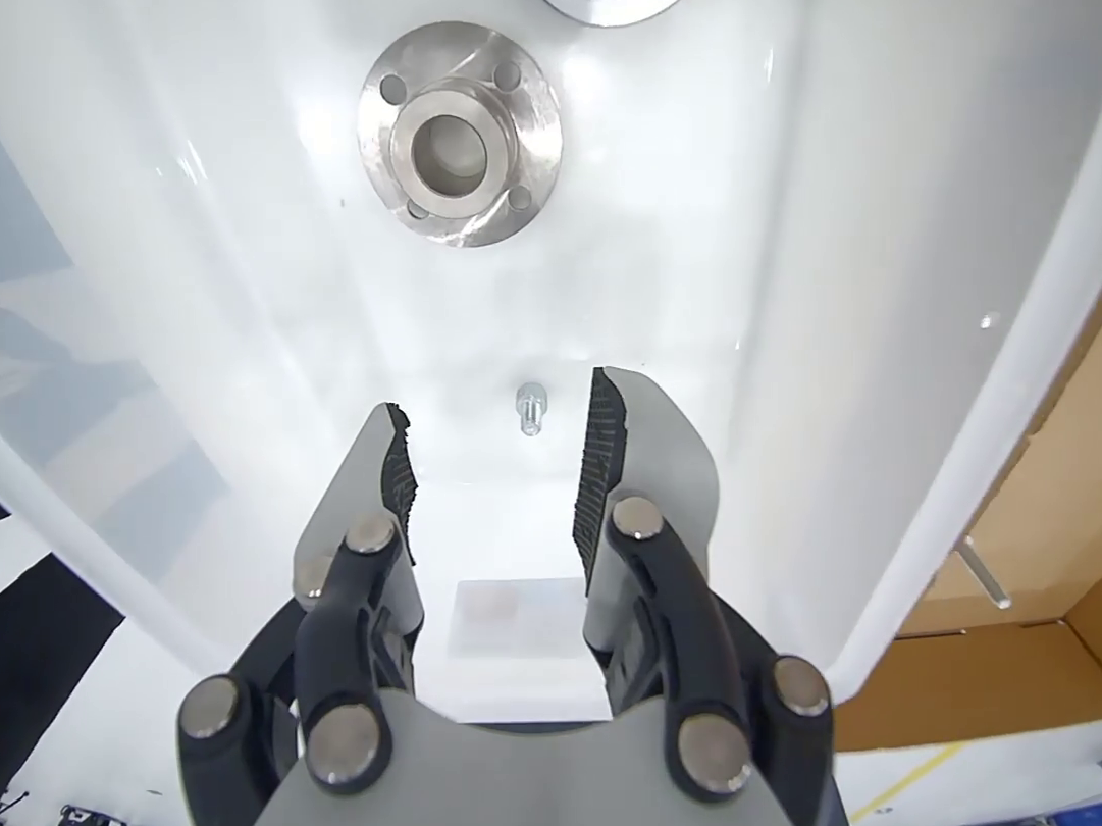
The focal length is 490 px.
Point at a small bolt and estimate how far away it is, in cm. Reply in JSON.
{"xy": [528, 409], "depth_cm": 19.4}
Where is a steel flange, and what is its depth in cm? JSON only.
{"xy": [461, 136], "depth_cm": 12.5}
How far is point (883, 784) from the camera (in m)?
2.958
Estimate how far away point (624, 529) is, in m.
0.084
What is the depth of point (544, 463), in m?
0.222
